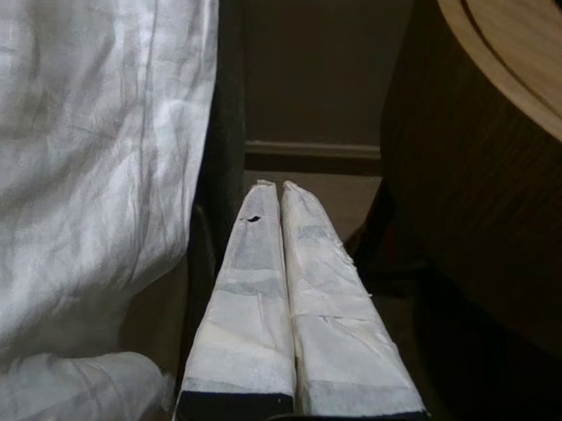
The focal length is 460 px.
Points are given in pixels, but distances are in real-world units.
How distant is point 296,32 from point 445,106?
17.01 inches

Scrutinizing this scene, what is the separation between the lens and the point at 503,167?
252 mm

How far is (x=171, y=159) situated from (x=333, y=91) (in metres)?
0.569

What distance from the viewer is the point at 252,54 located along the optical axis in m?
0.693

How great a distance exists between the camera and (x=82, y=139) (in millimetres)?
199

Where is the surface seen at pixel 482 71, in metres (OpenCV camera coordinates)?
(0.101, -0.070, 0.244)

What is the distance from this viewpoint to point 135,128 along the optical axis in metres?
0.227

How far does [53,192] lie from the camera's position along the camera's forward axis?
0.586 feet

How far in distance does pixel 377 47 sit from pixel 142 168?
54.8 centimetres

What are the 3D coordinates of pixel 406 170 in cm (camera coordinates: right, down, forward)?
(9.0, -2.9, 34.1)

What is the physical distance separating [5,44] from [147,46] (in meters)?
0.083

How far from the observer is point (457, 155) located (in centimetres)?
28.0

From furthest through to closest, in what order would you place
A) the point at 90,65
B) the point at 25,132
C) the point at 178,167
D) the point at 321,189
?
1. the point at 321,189
2. the point at 178,167
3. the point at 90,65
4. the point at 25,132

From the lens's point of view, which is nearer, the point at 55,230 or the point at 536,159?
the point at 55,230

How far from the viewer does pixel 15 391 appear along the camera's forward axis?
14.9 cm

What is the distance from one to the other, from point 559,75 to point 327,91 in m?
0.535

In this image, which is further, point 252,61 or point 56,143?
point 252,61

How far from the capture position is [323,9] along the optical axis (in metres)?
0.625

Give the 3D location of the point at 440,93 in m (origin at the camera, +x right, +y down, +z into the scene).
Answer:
(0.093, -0.069, 0.282)

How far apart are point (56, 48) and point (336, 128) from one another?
692 mm

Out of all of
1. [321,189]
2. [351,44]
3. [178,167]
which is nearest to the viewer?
[178,167]

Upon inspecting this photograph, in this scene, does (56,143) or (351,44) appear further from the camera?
(351,44)

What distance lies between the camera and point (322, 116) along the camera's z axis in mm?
820
